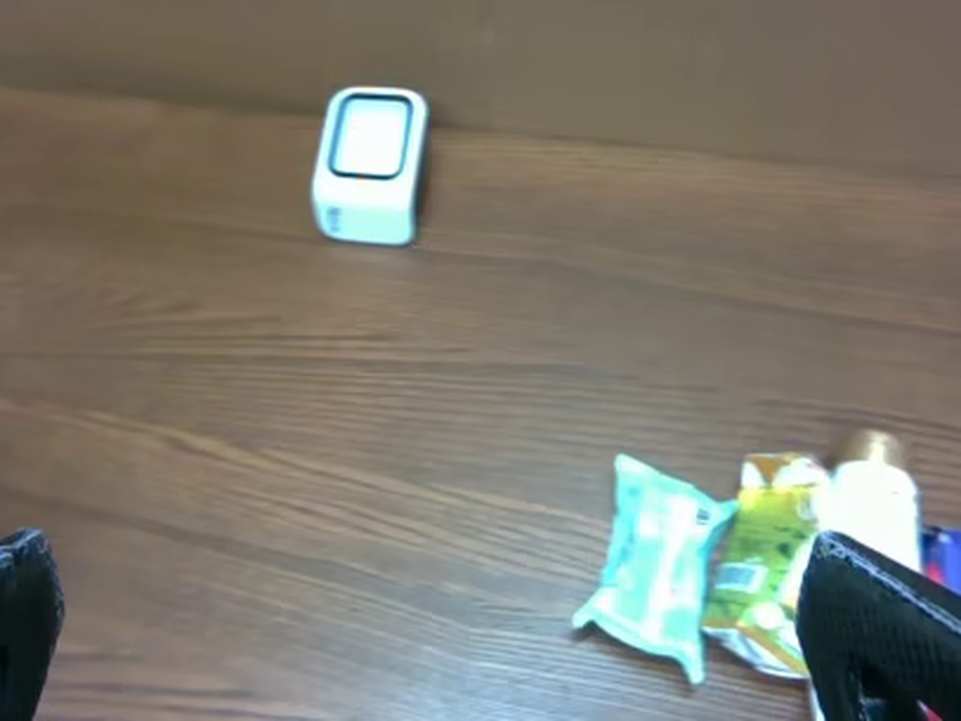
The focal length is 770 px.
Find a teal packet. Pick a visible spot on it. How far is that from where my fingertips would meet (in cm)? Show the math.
Where the fingertips would meet: pixel (423, 574), depth ≈ 9.5 cm
Teal packet: pixel (645, 606), depth ≈ 48.2 cm
Forward = object depth - fingertip depth = 48.2 - 9.5 = 38.7 cm
Right of the fingertips ≈ 14.0 cm
Down from the fingertips ≈ 16.3 cm
Total distance = √(forward² + right² + down²) = √(38.7² + 14.0² + 16.3²) = 44.3 cm
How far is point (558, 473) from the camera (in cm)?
56.3
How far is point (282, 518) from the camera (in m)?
0.567
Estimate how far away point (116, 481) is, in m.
0.598
